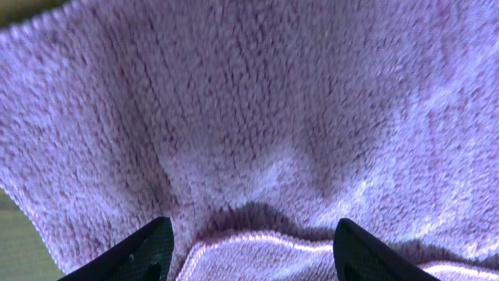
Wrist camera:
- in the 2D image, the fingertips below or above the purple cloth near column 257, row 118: below
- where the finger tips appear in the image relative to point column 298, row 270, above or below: above
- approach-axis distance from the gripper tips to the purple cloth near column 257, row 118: 1 in
